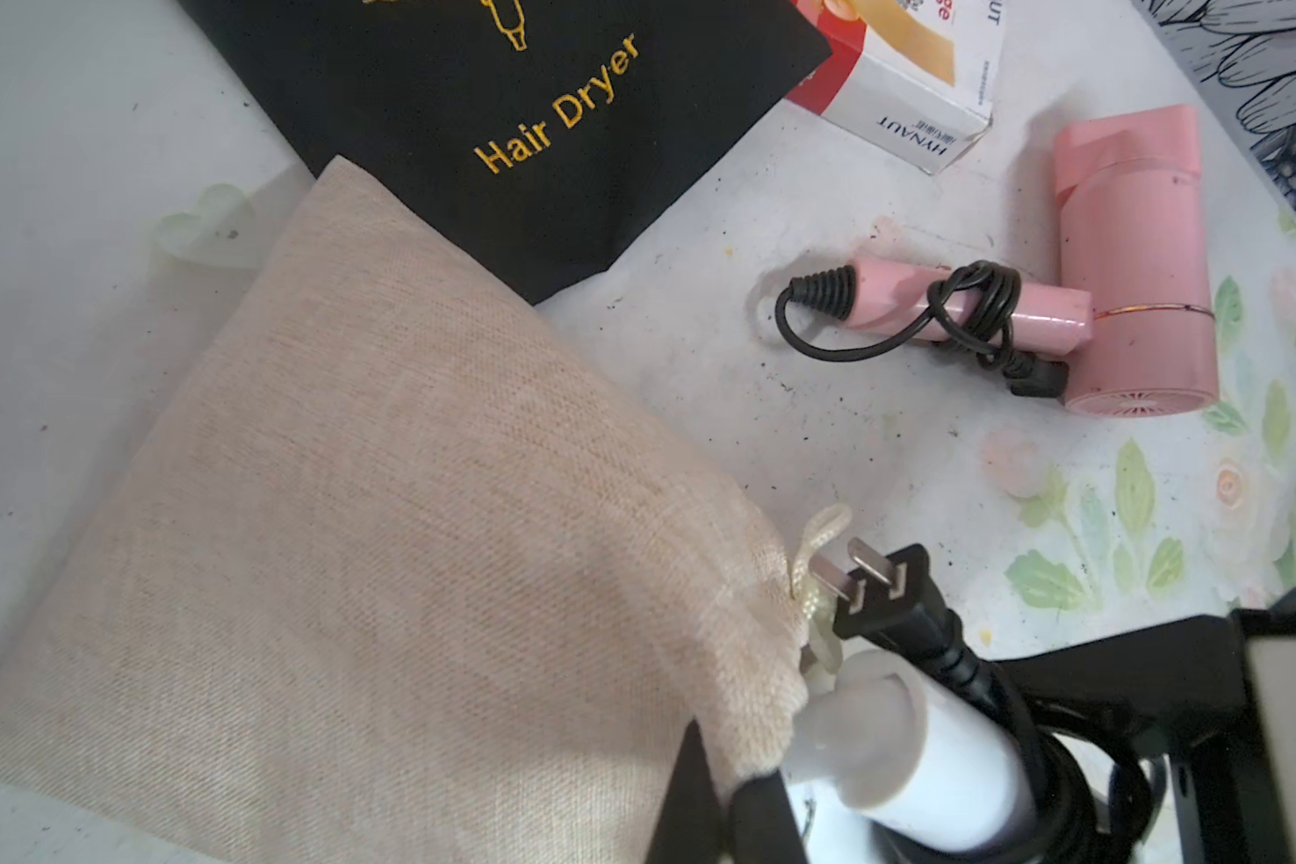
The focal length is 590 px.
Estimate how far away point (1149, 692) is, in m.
0.142
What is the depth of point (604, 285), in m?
0.273
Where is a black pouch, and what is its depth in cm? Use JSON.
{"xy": [535, 61], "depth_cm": 27.0}
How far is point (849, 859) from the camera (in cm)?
26.7
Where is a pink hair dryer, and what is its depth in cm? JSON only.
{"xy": [1126, 328], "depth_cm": 29.6}
